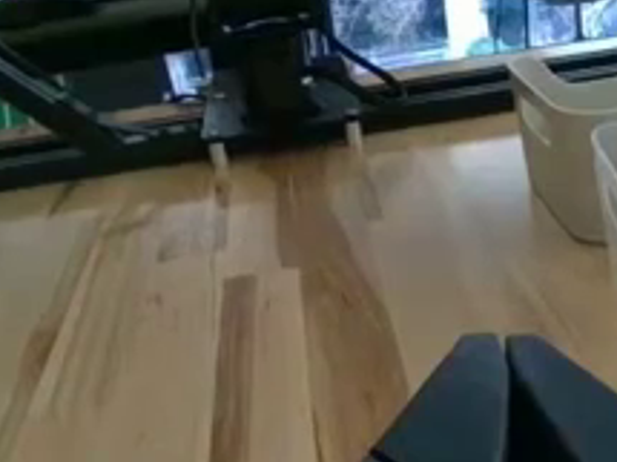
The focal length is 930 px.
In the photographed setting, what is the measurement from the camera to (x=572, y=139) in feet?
1.58

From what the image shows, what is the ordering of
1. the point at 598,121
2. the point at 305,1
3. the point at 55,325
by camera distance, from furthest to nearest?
the point at 305,1 > the point at 55,325 > the point at 598,121

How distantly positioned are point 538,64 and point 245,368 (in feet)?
0.94

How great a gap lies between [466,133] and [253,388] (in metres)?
0.34

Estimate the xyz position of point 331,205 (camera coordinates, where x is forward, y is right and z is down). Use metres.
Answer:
(0.628, 0.017, -0.018)

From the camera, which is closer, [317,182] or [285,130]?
[317,182]

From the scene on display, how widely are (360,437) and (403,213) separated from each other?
0.23 m

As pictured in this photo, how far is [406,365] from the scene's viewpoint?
434 mm

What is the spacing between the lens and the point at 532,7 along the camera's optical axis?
2.99 metres

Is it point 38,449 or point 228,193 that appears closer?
point 38,449

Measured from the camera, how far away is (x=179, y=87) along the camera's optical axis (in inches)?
41.99

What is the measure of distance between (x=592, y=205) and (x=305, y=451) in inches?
8.54

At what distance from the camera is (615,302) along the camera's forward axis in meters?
0.45

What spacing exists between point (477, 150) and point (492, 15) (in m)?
2.55

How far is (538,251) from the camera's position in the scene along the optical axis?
20.37 inches

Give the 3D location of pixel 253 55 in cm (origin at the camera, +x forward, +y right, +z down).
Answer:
(72.7, -4.0, -13.6)

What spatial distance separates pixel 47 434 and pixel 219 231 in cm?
21.2

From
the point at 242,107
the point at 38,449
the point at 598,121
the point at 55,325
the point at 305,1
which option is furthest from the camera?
the point at 242,107

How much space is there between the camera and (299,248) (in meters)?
0.57

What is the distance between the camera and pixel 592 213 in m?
0.50

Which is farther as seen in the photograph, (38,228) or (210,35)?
(210,35)

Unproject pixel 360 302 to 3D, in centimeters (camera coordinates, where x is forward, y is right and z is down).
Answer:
(49.6, 2.9, 3.8)

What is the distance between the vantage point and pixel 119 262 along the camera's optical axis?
594 millimetres
